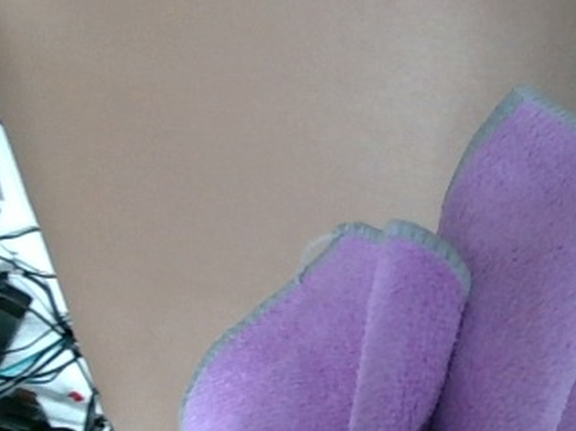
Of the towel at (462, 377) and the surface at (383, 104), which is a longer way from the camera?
The surface at (383, 104).

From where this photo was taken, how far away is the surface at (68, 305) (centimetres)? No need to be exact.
91 centimetres.

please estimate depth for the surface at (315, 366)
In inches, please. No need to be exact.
7 inches.

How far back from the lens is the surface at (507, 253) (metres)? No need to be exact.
0.17 metres.

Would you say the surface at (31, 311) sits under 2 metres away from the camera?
Yes.

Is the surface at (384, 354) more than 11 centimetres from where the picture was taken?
Yes.

